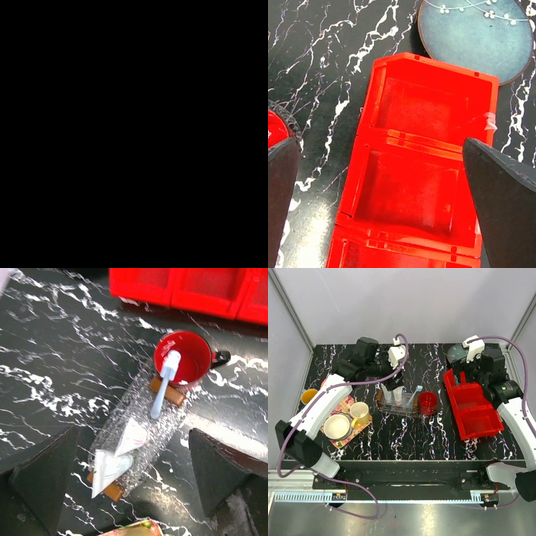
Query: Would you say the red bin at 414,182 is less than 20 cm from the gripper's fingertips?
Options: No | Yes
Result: No
